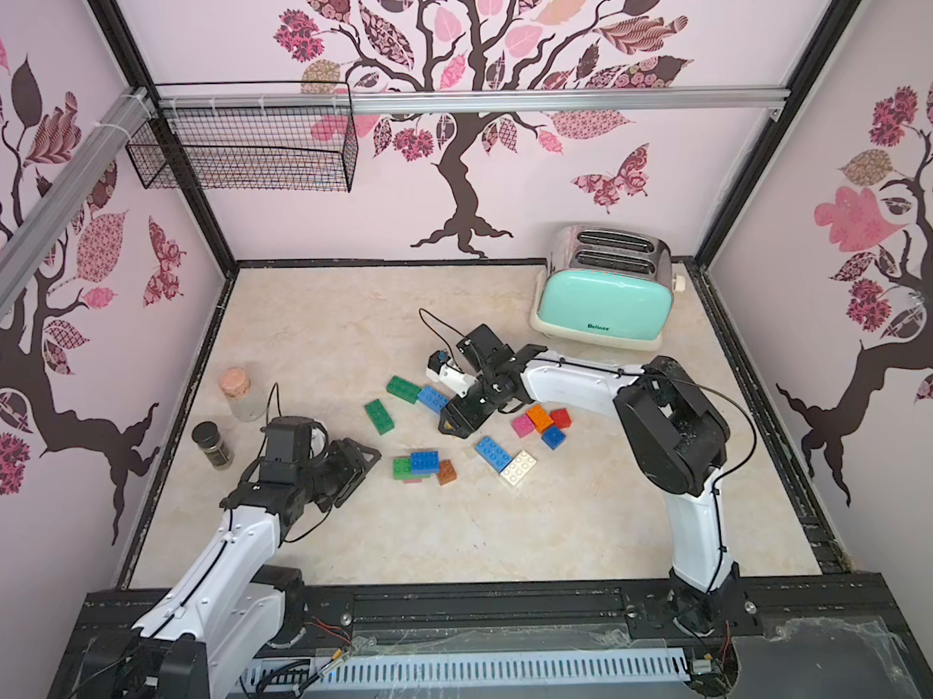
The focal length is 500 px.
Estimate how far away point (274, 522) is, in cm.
58.4
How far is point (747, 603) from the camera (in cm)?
75.8
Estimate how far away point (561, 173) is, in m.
1.106
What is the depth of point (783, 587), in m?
0.789
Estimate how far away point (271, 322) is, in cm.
111.7
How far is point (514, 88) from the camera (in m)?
0.953
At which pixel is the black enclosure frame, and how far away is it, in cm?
(97, 653), 40.5 cm
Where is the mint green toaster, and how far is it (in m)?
(610, 287), 0.957 m
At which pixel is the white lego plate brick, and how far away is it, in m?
(517, 467), 0.886 m
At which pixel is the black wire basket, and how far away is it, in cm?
(300, 152), 83.2 cm
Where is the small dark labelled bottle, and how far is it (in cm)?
(206, 434), 83.8 cm
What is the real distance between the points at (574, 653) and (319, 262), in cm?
97.3
